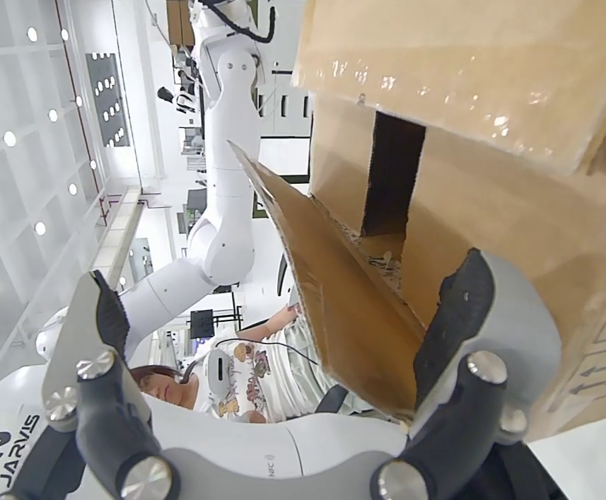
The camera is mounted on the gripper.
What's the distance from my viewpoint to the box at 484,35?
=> About 11.7 cm
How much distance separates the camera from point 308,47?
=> About 29.1 cm
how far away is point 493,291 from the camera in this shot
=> About 8.7 cm
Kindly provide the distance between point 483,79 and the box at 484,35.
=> About 1.6 cm
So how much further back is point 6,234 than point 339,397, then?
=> About 375.9 cm
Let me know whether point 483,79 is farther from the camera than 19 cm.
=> No
